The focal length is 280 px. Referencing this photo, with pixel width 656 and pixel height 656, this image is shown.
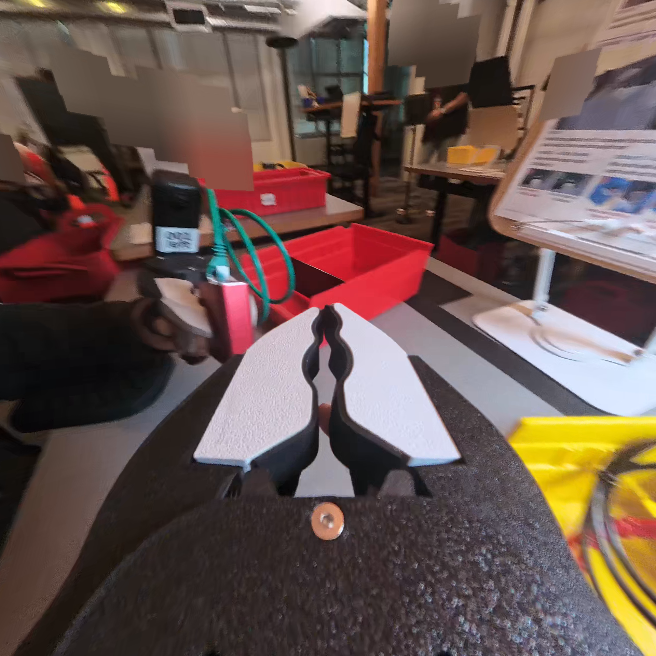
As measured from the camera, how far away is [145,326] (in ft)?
0.911

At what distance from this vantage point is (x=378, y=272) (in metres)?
0.428

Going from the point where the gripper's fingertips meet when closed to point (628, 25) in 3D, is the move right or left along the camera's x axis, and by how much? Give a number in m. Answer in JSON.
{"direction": "right", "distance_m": 0.334}

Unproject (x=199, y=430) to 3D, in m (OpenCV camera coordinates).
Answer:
(-0.033, 0.026, 0.070)

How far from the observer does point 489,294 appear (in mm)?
550

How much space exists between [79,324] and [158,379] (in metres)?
0.111

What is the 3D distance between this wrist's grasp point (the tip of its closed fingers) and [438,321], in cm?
39.1

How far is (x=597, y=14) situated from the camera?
9.960ft

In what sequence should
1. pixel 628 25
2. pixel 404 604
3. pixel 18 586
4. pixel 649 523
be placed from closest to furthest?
pixel 404 604
pixel 649 523
pixel 18 586
pixel 628 25

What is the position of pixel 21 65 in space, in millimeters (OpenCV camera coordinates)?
(-4653, -3983, 4181)

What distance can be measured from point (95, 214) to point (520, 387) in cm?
135.3

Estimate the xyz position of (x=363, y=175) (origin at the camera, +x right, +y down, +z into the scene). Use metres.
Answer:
(0.438, -1.890, 3.410)

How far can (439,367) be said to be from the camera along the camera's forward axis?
393 mm

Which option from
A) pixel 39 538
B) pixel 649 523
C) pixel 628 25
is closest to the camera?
pixel 649 523

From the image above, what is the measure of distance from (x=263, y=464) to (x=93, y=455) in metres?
0.364

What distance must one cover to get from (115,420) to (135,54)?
713.2 centimetres

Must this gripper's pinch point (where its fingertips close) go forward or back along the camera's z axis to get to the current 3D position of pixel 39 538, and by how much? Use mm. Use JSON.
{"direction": "forward", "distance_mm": 100}

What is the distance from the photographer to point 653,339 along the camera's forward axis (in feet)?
1.093

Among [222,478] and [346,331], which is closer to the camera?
[222,478]

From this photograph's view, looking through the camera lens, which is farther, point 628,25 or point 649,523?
point 628,25

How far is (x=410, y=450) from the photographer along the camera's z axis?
6.5 cm

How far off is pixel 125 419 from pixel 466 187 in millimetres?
2217

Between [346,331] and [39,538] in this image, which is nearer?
[346,331]

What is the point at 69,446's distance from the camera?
1.044ft

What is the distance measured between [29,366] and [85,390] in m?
0.061

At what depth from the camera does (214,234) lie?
0.203 m

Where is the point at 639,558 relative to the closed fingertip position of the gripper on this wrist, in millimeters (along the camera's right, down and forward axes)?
(241, 186, 68)
